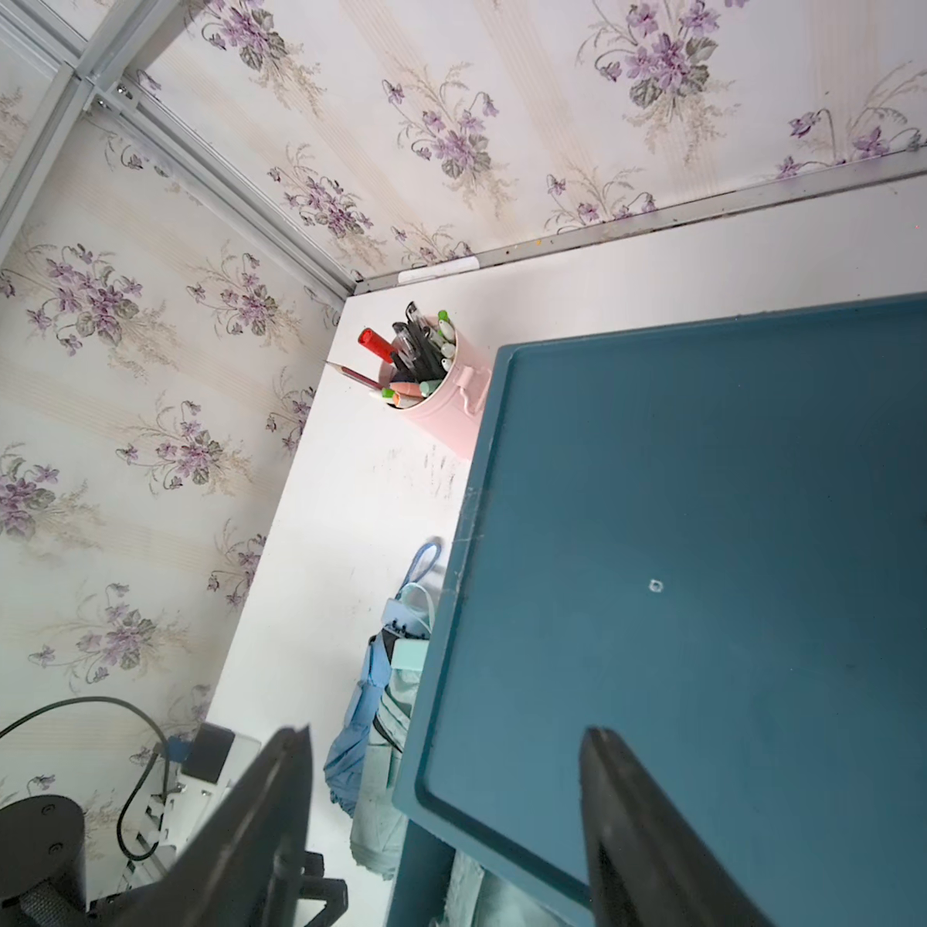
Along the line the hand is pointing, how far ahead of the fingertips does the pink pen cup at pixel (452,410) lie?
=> 391 mm
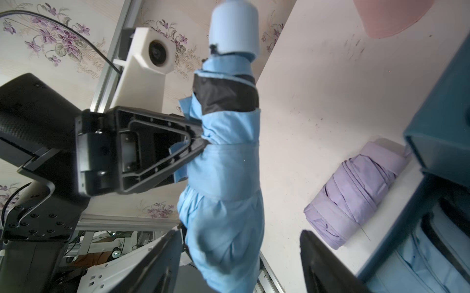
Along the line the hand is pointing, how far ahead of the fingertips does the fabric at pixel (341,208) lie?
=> 117 mm
